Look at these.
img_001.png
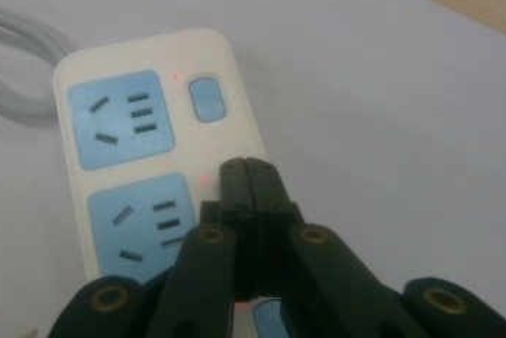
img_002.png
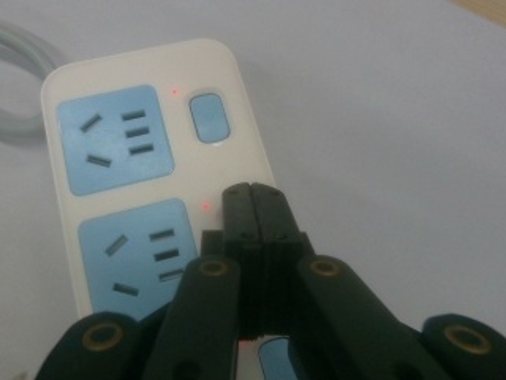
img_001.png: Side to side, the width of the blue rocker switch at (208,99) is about 1.1 centimetres.
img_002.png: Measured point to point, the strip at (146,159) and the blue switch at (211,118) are 2.7 centimetres apart.
